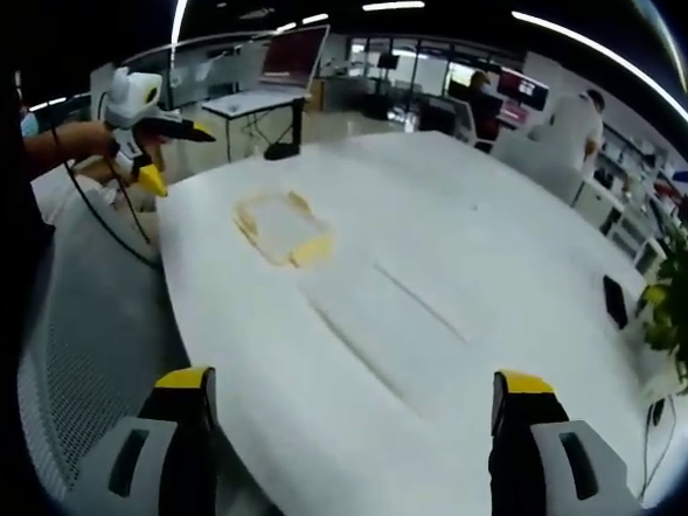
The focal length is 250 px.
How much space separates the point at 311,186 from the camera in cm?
49.2

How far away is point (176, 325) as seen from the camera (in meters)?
0.248

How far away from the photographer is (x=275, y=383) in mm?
215

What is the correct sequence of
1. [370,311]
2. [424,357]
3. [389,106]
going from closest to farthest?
[424,357] → [370,311] → [389,106]

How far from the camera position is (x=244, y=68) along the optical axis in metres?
3.534

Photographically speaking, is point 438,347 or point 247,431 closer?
point 247,431

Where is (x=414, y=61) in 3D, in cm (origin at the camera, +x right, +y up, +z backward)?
(133.6, 388.1, -357.6)

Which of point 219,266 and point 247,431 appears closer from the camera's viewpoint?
point 247,431

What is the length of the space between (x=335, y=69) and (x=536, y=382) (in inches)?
227.44

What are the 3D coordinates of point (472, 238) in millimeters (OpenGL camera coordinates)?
(234, 36, -408)

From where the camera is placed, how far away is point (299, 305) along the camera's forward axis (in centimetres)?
28.5

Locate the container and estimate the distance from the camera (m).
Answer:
(279, 229), 0.381 m

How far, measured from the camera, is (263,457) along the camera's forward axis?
0.160 metres

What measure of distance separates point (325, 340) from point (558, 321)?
370 mm

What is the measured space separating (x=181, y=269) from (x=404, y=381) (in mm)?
331

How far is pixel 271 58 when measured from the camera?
2.212 ft

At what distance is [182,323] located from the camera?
0.248m

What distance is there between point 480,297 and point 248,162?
0.604 m
